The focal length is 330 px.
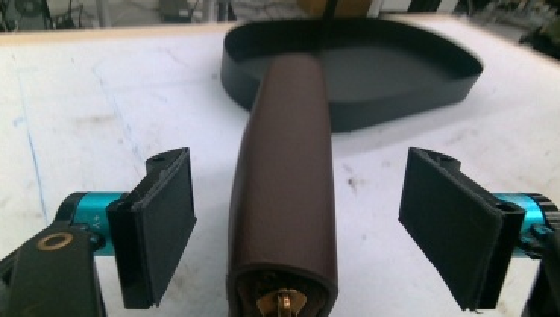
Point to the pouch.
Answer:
(286,182)

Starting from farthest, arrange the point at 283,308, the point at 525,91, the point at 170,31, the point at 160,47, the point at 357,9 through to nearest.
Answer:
the point at 357,9 > the point at 525,91 > the point at 170,31 > the point at 160,47 > the point at 283,308

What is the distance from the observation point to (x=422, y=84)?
369 mm

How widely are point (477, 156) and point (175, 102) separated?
24.9 centimetres

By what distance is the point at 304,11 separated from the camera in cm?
276.3

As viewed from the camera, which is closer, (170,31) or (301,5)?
(170,31)

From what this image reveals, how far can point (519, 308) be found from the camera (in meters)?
0.173

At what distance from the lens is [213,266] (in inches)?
6.18

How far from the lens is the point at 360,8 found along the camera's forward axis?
2.426m

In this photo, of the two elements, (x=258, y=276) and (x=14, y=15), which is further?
(x=14, y=15)

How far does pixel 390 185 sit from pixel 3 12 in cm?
157.4

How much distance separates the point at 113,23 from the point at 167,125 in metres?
1.948

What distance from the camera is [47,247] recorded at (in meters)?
0.060

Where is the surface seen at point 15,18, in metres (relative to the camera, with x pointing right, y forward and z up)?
(-1.004, 1.223, 0.531)

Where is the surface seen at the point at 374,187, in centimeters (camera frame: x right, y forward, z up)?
(6.3, 22.3, -1.9)

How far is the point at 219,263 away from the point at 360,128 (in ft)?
0.542

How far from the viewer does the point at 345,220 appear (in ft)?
0.642

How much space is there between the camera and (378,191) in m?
0.221
